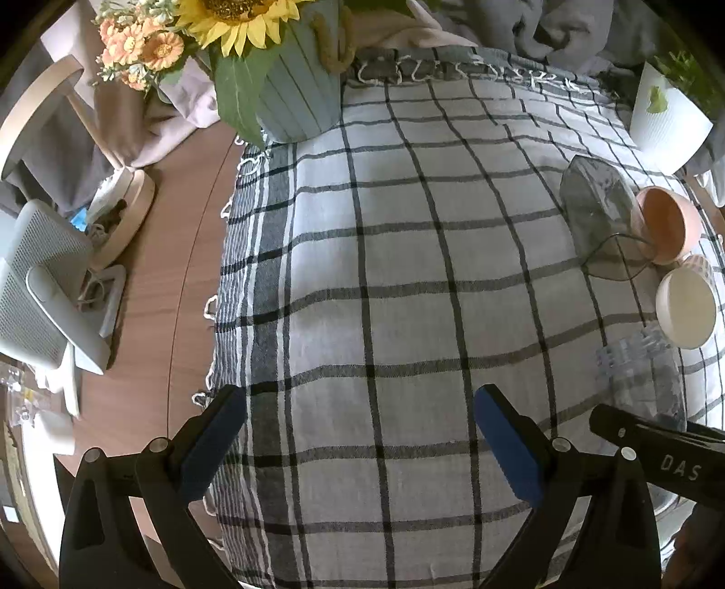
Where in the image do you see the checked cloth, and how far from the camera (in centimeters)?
[408, 271], 19.2 centimeters

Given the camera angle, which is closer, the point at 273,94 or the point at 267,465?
the point at 267,465

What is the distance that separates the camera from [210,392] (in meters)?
0.189

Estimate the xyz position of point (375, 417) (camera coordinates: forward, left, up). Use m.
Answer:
(0.164, -0.010, -0.068)

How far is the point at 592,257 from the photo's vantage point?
0.170 m

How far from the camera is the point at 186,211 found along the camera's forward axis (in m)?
0.275

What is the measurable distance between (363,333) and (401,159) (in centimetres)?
16.9

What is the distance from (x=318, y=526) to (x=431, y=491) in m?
0.079

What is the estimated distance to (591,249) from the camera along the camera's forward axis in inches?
6.76

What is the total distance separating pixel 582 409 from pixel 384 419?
0.465 ft

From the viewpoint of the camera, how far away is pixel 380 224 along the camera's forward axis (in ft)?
0.689

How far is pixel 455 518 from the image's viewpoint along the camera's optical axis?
13.2 cm

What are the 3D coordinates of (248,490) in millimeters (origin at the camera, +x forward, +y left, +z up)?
(157, 79, -132)

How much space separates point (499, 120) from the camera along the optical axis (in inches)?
9.45

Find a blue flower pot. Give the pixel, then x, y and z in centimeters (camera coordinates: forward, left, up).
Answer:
(298, 91), at (20.4, 5.8, 20.8)

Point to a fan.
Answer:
(41, 290)

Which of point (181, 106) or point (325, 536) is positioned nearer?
point (325, 536)

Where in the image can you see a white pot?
(666, 122)

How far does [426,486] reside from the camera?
14.3 cm

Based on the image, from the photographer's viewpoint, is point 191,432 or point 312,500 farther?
point 312,500

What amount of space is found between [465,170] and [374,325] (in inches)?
6.54
